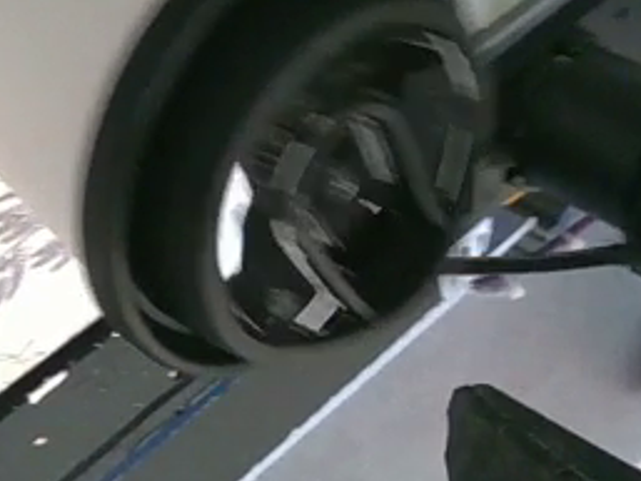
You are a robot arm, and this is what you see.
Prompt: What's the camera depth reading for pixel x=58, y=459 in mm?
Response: 356 millimeters

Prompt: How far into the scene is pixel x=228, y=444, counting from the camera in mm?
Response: 423 millimeters

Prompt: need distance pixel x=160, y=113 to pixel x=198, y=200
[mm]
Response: 15 millimeters

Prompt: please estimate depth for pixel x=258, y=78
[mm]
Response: 163 millimeters

